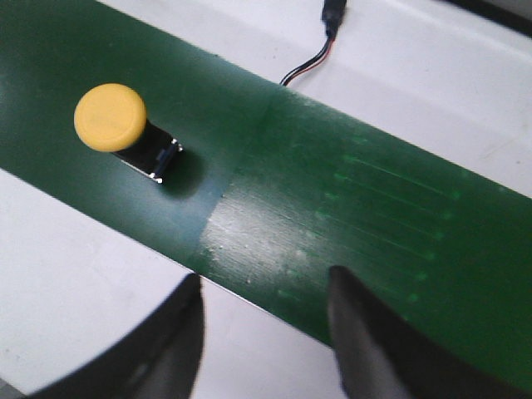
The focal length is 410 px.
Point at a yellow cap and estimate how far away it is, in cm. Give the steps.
Location: (110, 114)
Endpoints: (74, 117), (145, 117)
Span in pixels = 145 − 74 = 71 px
Real span ≈ 3.5 cm
Distance = focal length × real span / span in pixels = 410 × 3.5 / 71 = 20.2 cm
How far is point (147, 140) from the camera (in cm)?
23.7
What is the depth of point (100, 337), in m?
0.331
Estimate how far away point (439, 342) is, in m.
0.257
